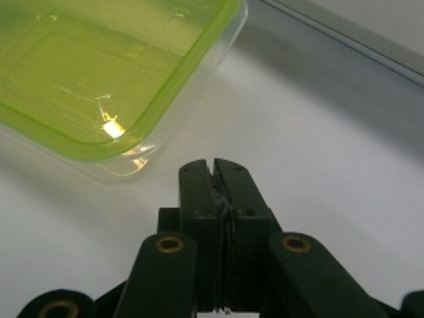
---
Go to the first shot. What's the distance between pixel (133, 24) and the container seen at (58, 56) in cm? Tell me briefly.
Estimated: 4.9 centimeters.
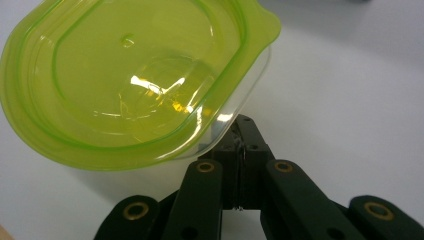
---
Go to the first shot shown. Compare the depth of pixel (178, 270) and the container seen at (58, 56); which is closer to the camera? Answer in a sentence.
Pixel (178, 270) is in front.
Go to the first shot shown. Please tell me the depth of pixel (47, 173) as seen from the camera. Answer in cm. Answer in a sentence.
It's 16.7 centimeters away.
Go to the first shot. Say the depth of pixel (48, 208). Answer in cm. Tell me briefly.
Somewhere near 15.8 centimeters.
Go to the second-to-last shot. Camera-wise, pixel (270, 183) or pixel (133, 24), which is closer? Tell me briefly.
Pixel (270, 183).
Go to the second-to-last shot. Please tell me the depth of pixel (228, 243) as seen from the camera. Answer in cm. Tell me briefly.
Maybe 8.2 centimeters.
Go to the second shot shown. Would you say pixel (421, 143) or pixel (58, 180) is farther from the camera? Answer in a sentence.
It's pixel (58, 180).
